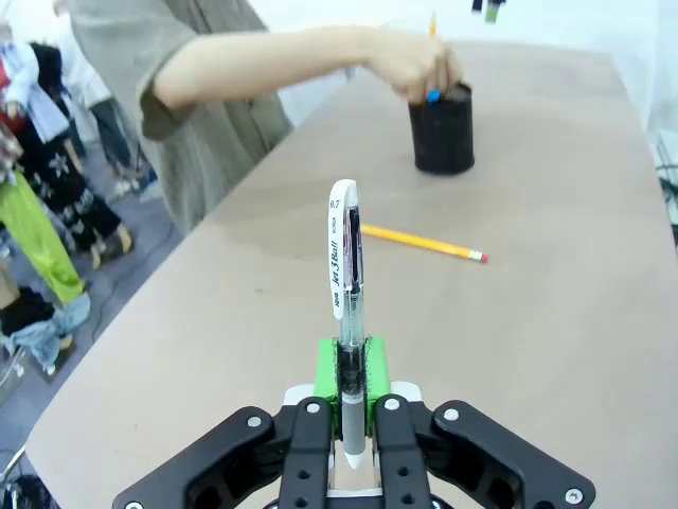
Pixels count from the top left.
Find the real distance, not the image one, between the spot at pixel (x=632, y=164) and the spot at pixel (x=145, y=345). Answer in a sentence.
A straight line from the spot at pixel (x=632, y=164) to the spot at pixel (x=145, y=345) would be 64.4 cm long.
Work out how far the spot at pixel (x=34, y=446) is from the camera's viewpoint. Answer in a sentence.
The z-distance from the camera to the spot at pixel (x=34, y=446) is 29.6 cm.
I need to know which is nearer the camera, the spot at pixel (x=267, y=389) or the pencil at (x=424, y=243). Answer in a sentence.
Between the spot at pixel (x=267, y=389) and the pencil at (x=424, y=243), the one closer to the camera is the spot at pixel (x=267, y=389).
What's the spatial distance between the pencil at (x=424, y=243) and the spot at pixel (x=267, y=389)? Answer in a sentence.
A straight line from the pencil at (x=424, y=243) to the spot at pixel (x=267, y=389) would be 20.6 cm long.
